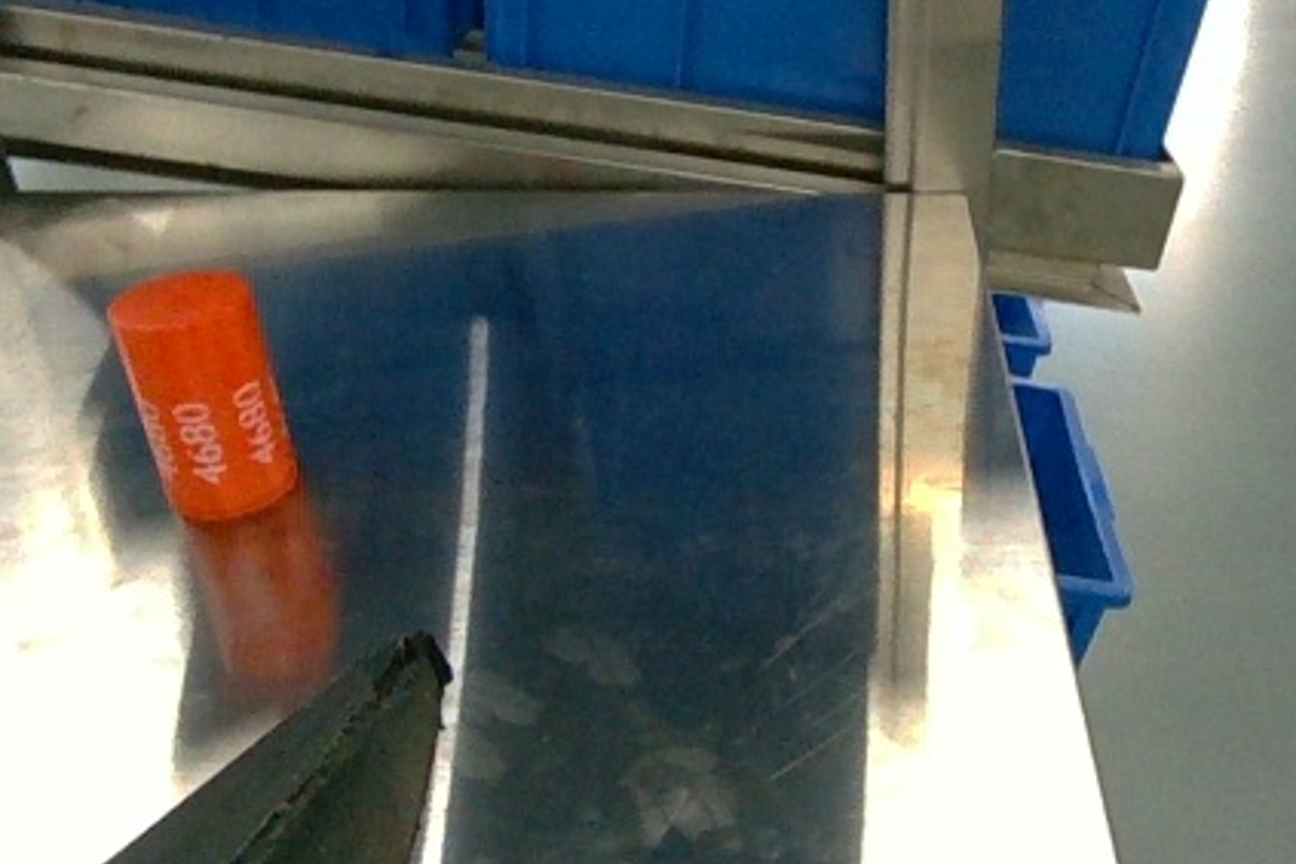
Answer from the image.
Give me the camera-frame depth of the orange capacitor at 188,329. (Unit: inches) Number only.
16.5
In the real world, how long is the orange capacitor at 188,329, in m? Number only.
0.091
